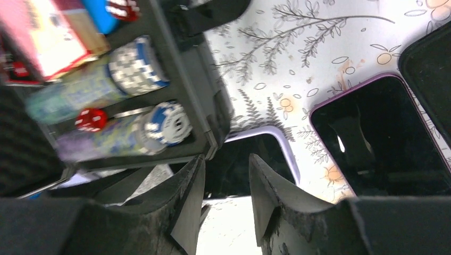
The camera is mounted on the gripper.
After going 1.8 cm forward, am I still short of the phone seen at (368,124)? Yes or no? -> Yes
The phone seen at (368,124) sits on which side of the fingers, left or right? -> Right
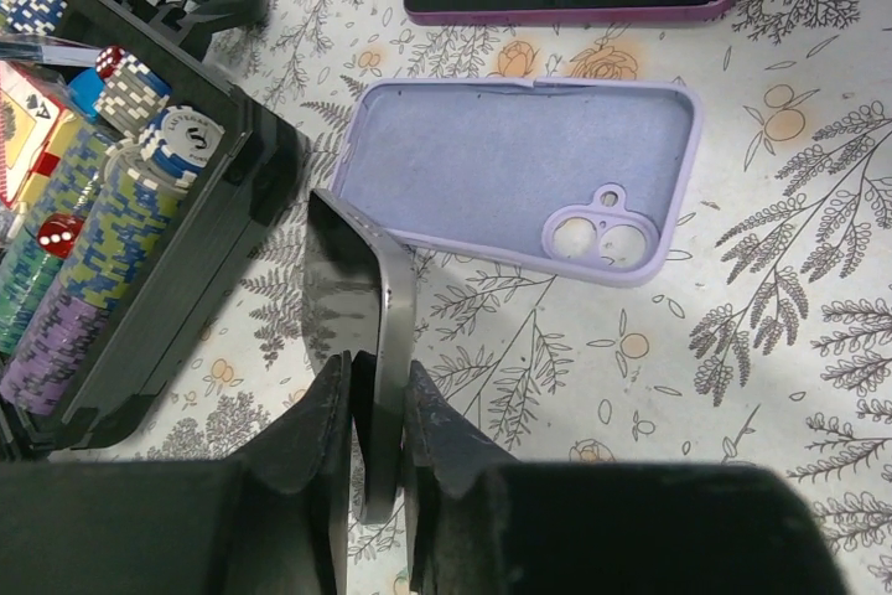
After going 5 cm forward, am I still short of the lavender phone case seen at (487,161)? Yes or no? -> Yes
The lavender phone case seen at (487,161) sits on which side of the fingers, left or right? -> Right
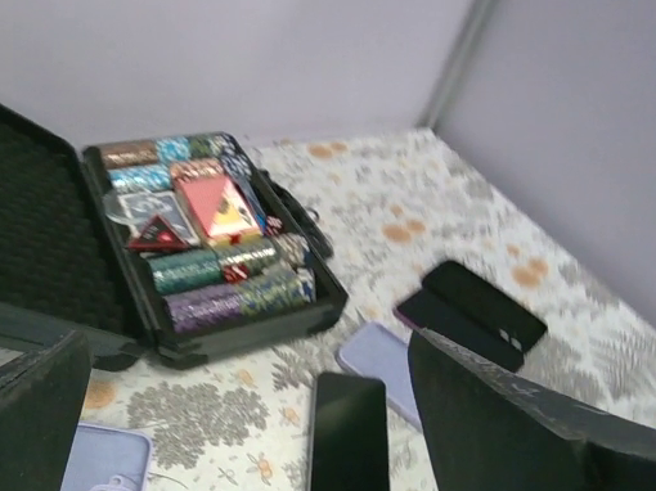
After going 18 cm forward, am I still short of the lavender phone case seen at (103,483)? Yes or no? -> No
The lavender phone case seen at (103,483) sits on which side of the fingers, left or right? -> Left
